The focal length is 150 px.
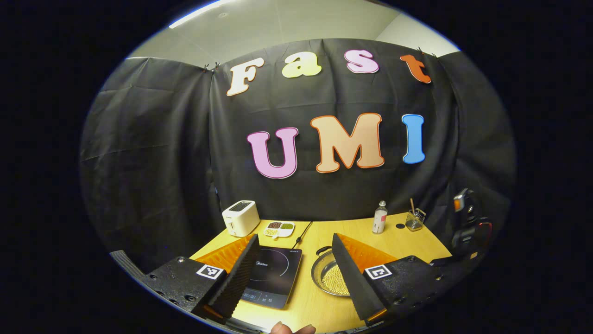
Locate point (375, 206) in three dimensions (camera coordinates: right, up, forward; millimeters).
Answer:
(422, -211, 693)

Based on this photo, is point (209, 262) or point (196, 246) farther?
point (196, 246)

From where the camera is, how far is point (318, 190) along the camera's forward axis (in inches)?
29.38

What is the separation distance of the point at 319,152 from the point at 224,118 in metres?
0.642

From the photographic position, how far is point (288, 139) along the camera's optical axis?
72.8cm

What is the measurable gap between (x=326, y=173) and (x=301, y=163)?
0.138 meters

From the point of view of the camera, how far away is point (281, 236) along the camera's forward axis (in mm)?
656

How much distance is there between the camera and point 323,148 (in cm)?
69.2

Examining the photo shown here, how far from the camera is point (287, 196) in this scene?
797 mm

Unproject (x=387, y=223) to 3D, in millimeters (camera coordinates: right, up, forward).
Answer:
(477, -308, 623)

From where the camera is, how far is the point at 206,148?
893 millimetres

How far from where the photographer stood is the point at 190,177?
75.4 centimetres

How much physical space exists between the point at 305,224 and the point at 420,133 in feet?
2.757

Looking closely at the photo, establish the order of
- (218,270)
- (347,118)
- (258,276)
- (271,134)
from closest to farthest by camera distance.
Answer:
1. (218,270)
2. (258,276)
3. (347,118)
4. (271,134)

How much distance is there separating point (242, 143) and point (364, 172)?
690mm

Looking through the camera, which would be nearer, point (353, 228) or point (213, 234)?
point (353, 228)

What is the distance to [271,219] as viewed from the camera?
855mm

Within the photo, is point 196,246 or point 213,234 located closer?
point 196,246

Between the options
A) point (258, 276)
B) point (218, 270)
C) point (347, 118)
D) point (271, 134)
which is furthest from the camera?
point (271, 134)

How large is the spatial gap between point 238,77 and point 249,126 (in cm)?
42.1

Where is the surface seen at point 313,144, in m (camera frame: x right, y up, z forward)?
(0.084, 0.149, 0.701)

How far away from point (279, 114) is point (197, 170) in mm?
656

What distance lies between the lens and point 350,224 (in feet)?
2.293
